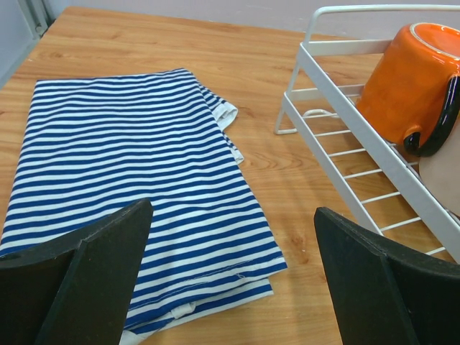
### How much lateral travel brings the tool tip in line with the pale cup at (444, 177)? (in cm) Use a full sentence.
The left-right offset of the pale cup at (444, 177) with respect to the end effector is 17.4 cm to the right.

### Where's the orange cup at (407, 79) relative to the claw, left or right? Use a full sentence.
From the hand's current position, the orange cup at (407, 79) is to the right.

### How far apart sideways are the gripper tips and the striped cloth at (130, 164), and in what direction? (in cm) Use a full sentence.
The lateral offset of the striped cloth at (130, 164) from the gripper fingertips is 9.9 cm to the left.

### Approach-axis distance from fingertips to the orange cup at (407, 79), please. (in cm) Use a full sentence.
Projected onto the approach axis, the distance from the fingertips to the orange cup at (407, 79) comes to 13.9 cm.

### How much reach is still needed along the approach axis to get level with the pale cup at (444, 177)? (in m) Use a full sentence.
The approach-axis offset between the TCP and the pale cup at (444, 177) is 0.069 m.

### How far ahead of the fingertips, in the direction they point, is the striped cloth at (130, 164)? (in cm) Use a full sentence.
Projected onto the approach axis, the distance from the fingertips to the striped cloth at (130, 164) comes to 9.2 cm.

